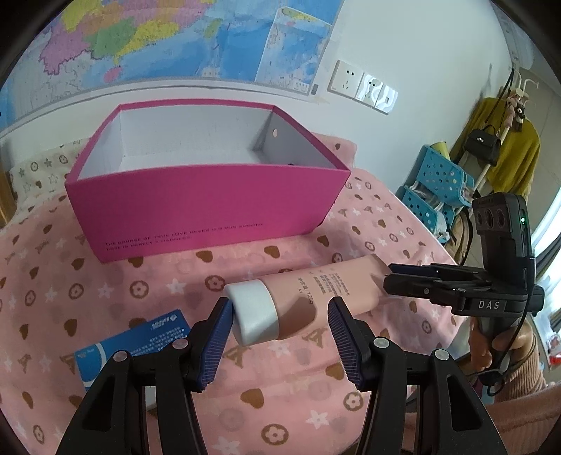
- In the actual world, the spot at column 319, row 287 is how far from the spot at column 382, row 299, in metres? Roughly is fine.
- 0.07 m
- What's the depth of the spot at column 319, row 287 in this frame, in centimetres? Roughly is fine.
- 15 cm
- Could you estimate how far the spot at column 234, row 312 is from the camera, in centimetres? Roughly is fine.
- 12 cm
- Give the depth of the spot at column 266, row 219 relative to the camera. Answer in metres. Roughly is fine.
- 0.24 m
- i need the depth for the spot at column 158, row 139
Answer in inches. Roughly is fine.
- 12 in
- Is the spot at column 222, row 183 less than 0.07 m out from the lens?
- no
